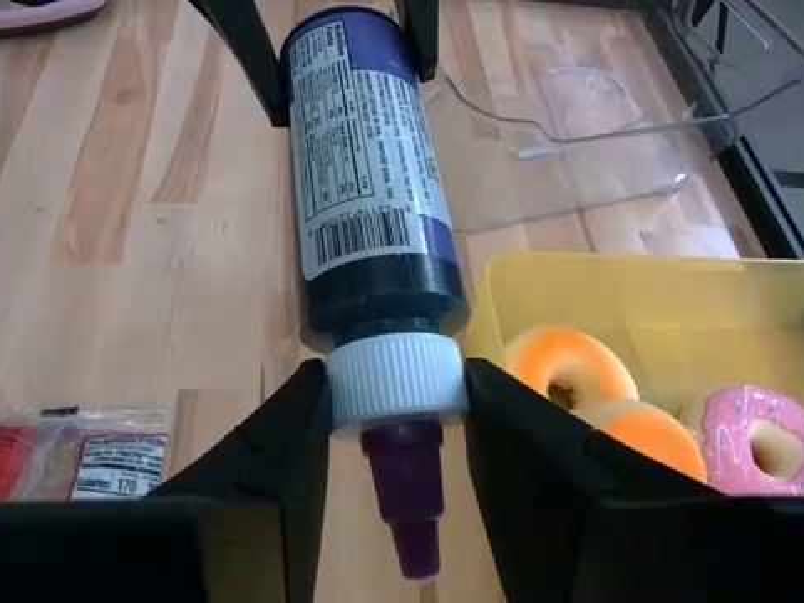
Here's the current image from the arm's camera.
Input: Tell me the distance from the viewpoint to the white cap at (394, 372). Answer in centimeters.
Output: 9 cm.
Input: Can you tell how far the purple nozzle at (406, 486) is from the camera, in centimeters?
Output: 9 cm.
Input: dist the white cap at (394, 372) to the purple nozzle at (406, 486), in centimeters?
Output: 2 cm.
